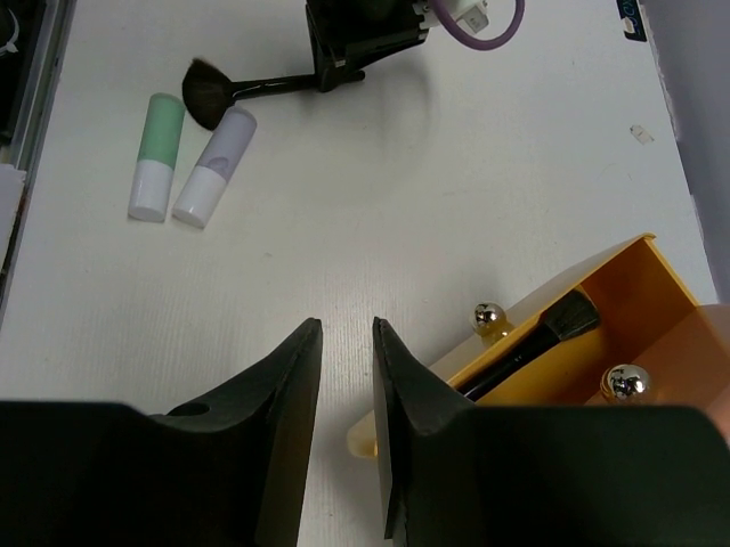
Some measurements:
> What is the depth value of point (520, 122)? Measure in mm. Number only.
515
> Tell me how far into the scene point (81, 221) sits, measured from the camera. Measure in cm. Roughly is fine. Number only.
38
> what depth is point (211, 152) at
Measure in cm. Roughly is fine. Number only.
40
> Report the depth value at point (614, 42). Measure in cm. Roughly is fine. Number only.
59
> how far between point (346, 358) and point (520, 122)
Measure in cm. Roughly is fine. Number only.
34
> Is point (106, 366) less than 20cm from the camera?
Nope
